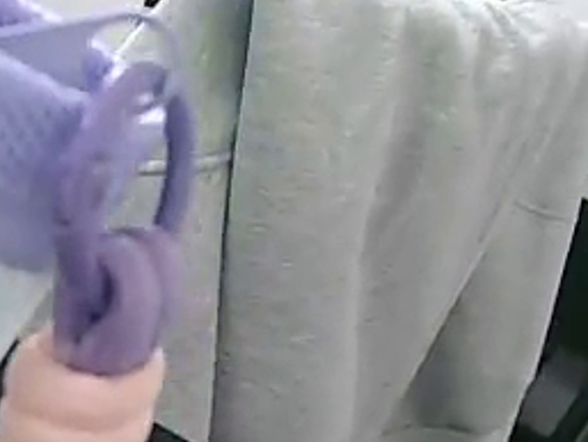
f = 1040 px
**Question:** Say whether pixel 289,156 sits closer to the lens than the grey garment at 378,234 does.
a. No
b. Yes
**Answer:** b. Yes

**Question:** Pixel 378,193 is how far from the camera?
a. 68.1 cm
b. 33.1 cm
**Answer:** a. 68.1 cm

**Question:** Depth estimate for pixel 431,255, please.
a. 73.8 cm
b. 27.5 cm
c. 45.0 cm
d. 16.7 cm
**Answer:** a. 73.8 cm

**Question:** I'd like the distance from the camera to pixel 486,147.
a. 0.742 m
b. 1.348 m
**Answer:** a. 0.742 m

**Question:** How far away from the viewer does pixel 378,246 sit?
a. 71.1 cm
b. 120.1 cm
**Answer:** a. 71.1 cm

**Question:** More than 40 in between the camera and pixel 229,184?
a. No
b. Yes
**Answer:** a. No

